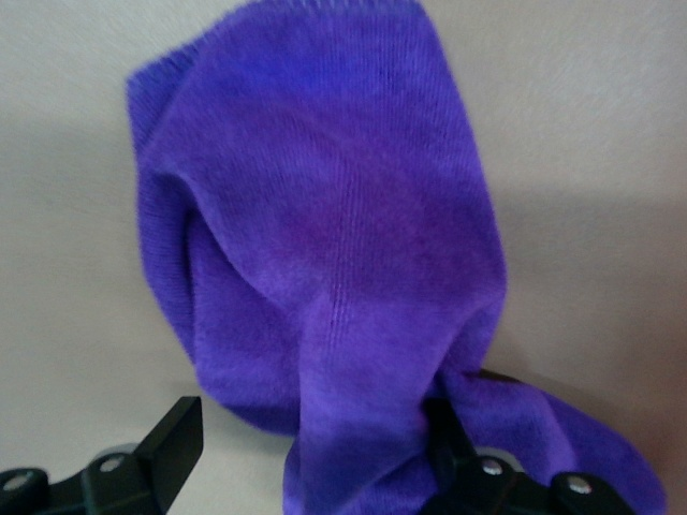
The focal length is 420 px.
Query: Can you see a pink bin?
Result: no
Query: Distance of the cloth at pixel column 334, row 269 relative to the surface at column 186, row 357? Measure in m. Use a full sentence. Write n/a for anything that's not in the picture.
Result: The 3D distance between the surface at column 186, row 357 and the cloth at pixel column 334, row 269 comes to 0.079 m.
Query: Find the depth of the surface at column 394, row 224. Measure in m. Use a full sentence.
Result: The surface at column 394, row 224 sits 0.114 m from the camera.
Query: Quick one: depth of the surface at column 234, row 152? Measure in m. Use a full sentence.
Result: In camera coordinates, the surface at column 234, row 152 has a depth of 0.112 m.
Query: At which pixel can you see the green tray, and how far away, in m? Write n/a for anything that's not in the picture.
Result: n/a
